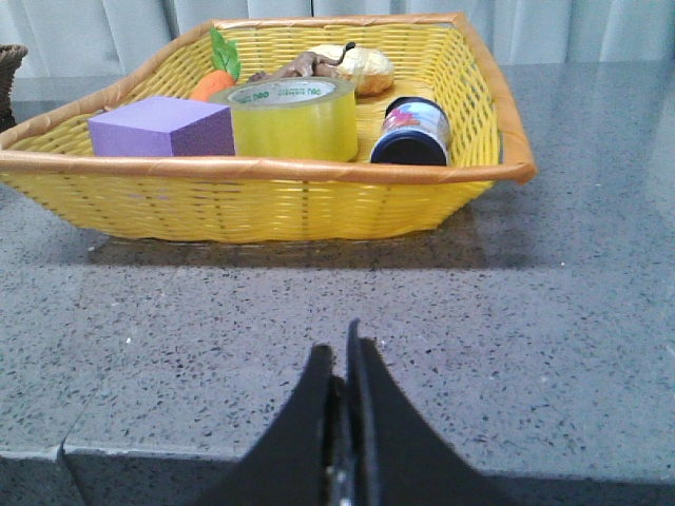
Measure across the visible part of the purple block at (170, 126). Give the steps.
True size ~ 8.2 cm
Edges: (89, 126), (231, 126)
Apparent size = 231 - 89 = 142 px
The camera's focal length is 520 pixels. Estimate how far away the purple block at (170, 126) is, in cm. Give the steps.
Distance = focal length * true size / apparent size = 520 * 8.2 / 142 = 30.0 cm
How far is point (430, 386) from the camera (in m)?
0.208
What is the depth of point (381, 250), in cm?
30.0
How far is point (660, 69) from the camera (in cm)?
64.1
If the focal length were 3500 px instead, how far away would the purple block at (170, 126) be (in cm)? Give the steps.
Distance = focal length * true size / apparent size = 3500 * 8.2 / 142 = 202.1 cm
